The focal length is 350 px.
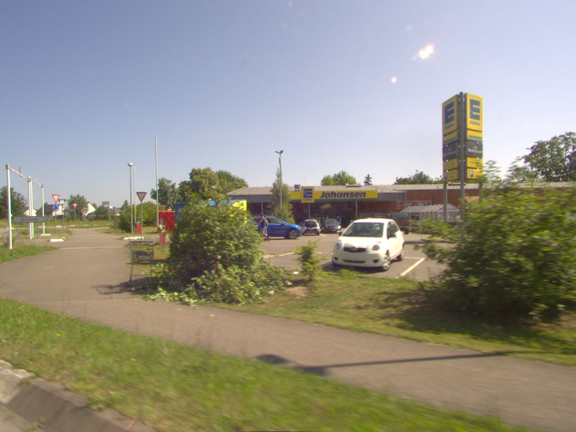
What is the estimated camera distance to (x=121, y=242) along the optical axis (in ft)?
70.5

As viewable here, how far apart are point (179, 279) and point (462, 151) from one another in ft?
57.6

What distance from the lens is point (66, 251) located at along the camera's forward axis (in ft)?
54.4

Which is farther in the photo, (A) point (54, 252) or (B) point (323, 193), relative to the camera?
(B) point (323, 193)

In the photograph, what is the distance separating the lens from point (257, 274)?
31.1 feet

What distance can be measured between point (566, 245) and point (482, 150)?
55.0ft

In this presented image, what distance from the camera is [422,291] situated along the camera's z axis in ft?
26.5

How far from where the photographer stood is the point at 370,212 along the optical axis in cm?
5427

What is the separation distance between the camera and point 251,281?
365 inches

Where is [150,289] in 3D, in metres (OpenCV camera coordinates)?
(-3.20, 1.65, 8.06)

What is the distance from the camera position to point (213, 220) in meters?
8.47

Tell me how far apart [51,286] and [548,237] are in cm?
1054

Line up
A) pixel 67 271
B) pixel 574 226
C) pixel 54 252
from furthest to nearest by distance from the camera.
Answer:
pixel 54 252, pixel 67 271, pixel 574 226

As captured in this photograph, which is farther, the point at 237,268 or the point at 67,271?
the point at 67,271

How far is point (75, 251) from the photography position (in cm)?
1627

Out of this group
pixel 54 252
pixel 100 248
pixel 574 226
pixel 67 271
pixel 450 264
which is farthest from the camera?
pixel 100 248

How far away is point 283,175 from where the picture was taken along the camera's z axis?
3917 cm

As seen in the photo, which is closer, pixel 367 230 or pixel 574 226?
pixel 574 226

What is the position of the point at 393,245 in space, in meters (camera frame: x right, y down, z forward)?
(3.42, 0.94, 11.61)

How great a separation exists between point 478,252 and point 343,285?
10.6ft

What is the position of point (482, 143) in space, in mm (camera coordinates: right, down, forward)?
(11328, -4023, 21108)

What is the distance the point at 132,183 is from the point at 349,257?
26.5m

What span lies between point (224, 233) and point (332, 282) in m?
3.07
